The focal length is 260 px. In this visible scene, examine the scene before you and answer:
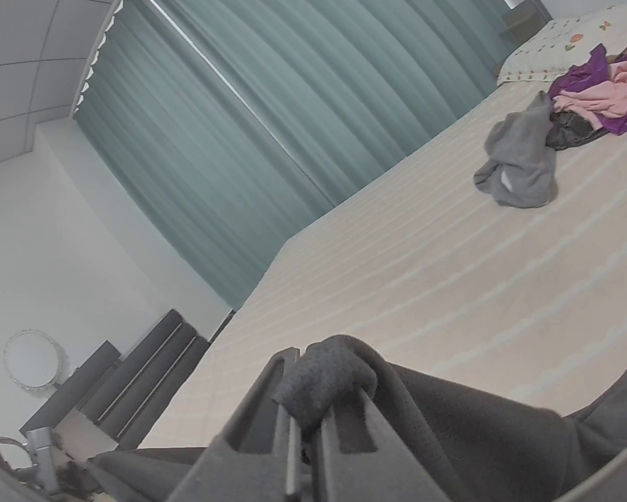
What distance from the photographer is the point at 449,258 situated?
18.47 inches

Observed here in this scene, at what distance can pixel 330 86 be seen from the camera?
1423mm

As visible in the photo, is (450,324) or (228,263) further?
(228,263)

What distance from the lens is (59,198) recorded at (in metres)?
1.98

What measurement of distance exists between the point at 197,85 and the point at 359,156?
4.242ft

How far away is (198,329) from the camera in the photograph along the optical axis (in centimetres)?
238.5

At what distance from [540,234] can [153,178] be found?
8.637 feet

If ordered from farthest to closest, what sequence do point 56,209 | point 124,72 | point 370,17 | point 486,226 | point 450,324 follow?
point 56,209 → point 124,72 → point 370,17 → point 486,226 → point 450,324

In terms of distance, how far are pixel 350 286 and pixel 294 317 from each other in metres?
0.19

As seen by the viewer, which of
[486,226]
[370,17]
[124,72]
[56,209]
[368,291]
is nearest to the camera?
[486,226]

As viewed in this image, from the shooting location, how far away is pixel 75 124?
199.5 centimetres

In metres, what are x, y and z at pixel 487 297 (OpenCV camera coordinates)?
(0.249, 0.071, 0.342)

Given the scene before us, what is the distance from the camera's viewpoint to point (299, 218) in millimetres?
1954

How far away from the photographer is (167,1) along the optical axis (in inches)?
49.34

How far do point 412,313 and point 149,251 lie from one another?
2.56m

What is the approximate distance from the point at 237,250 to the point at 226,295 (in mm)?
646

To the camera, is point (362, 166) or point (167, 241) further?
point (167, 241)

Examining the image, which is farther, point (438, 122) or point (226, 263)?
point (226, 263)

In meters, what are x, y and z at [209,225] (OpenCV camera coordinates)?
(-0.915, -0.216, 2.212)

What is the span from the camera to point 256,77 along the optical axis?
4.848 feet

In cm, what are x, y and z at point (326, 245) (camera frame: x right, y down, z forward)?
(5.3, -1.9, 105.4)

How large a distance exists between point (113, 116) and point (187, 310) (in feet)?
6.61

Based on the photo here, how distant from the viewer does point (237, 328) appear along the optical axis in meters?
0.99
